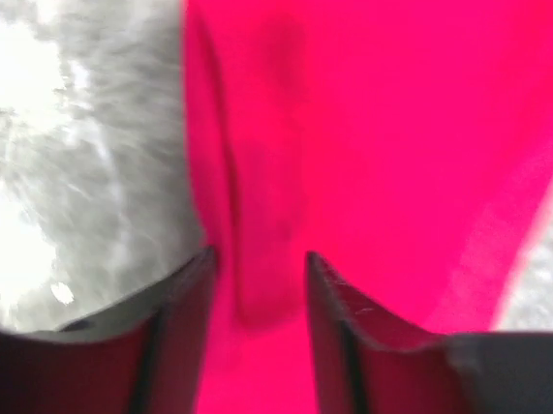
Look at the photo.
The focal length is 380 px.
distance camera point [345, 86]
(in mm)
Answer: 169 mm.
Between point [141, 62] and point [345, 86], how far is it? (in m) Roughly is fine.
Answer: 0.09 m.
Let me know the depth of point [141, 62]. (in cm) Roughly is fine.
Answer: 15 cm.
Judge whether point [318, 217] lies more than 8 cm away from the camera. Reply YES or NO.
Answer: YES.
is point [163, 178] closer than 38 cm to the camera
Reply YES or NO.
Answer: YES.
